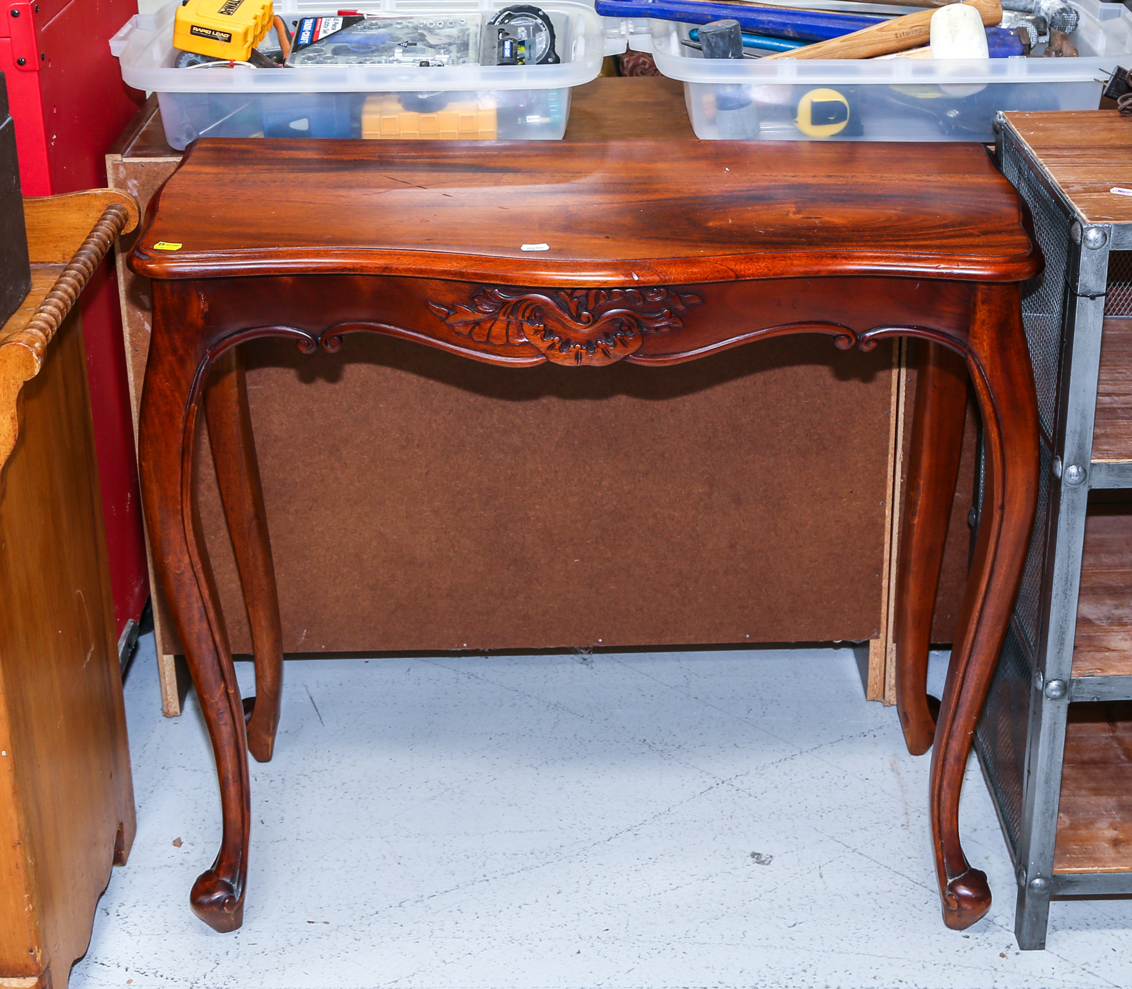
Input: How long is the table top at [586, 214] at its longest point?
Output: It's about 0.89 meters long.
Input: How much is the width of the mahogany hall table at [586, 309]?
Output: About 0.90 meters.
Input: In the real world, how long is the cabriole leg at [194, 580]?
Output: 0.70 meters or so.
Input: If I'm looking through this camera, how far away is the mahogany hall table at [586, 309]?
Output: Somewhere near 2.09 meters.
